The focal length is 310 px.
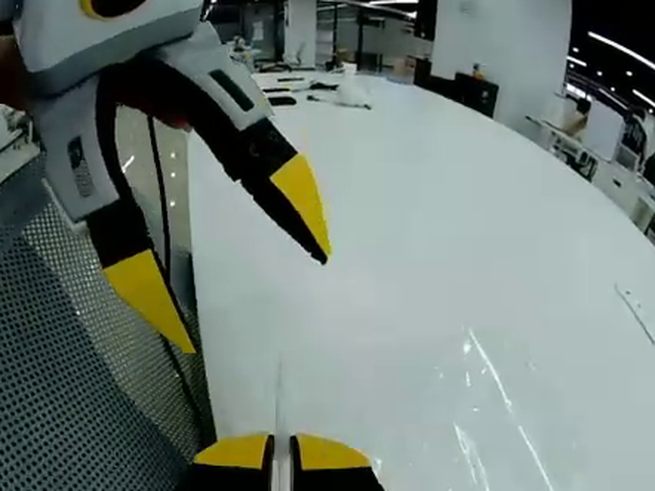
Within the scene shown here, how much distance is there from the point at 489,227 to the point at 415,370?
0.270 m

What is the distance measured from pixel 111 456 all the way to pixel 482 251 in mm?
395

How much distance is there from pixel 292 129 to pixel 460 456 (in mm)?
607

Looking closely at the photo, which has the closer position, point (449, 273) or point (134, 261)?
point (134, 261)

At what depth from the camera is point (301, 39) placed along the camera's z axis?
542.6 cm

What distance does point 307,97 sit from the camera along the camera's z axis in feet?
2.940

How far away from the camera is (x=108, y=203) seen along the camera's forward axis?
0.317 feet

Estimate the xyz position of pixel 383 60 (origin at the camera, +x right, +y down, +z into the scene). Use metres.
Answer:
(1.247, -3.756, 5.483)

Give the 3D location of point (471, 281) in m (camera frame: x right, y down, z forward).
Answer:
(0.152, 0.033, 0.301)

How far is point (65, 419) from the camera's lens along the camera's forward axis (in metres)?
0.095

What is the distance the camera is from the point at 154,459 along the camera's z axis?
12.4 cm

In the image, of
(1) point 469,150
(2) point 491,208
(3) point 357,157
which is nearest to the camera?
(2) point 491,208

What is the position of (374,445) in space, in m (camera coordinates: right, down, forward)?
(0.034, 0.122, 0.165)

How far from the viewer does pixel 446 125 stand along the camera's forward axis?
851 mm

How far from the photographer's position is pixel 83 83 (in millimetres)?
84

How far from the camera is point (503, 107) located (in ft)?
7.032

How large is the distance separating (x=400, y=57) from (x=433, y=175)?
6068 millimetres

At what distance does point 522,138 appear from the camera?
1007mm

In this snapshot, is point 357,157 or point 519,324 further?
point 357,157

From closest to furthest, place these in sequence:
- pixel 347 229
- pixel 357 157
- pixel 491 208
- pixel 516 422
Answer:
1. pixel 516 422
2. pixel 347 229
3. pixel 491 208
4. pixel 357 157

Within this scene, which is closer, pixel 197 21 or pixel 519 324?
pixel 197 21

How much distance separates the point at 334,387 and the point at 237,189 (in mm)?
288

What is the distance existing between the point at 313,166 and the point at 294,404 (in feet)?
1.178
